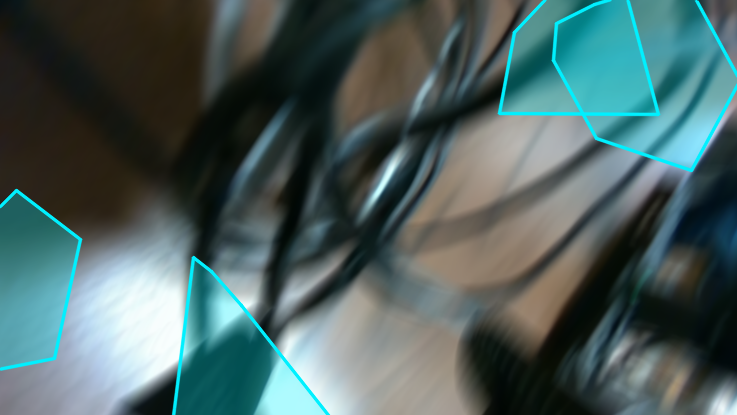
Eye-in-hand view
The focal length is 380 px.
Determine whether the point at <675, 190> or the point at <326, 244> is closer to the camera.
the point at <326, 244>
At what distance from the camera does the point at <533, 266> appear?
29.9 centimetres
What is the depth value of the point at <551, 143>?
27.7 centimetres
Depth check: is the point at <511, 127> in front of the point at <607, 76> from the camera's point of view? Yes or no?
yes
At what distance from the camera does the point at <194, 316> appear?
13.0 centimetres
